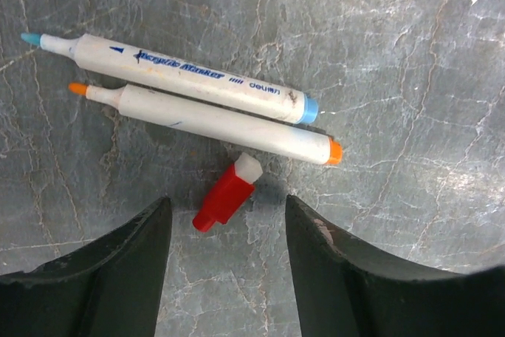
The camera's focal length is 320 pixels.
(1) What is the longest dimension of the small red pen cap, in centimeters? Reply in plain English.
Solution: I'd guess 4.1 cm.
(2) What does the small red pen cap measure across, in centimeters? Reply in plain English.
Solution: Maybe 1.4 cm.
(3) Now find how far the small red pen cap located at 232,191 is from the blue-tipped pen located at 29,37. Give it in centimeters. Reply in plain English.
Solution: approx 9.4 cm
